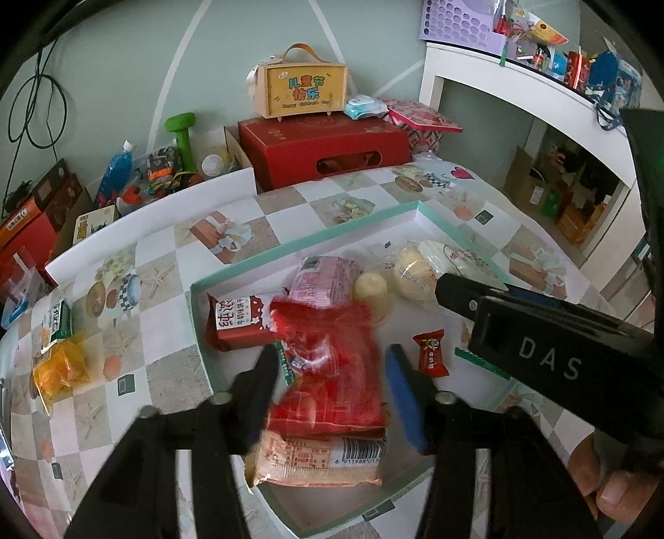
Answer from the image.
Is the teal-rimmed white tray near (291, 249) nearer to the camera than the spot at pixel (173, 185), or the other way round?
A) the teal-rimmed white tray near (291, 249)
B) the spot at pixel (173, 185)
A
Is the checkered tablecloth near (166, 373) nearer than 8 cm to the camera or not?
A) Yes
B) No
B
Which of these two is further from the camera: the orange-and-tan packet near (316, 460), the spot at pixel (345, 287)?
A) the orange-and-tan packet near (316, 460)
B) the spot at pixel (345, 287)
B
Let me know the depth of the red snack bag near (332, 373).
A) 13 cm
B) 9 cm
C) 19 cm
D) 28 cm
A
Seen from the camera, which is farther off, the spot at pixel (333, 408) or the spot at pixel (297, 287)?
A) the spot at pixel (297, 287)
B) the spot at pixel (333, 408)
A
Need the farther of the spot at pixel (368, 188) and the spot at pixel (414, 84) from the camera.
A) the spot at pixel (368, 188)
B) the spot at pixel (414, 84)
B
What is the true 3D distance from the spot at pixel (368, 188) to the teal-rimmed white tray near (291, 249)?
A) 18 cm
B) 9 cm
A
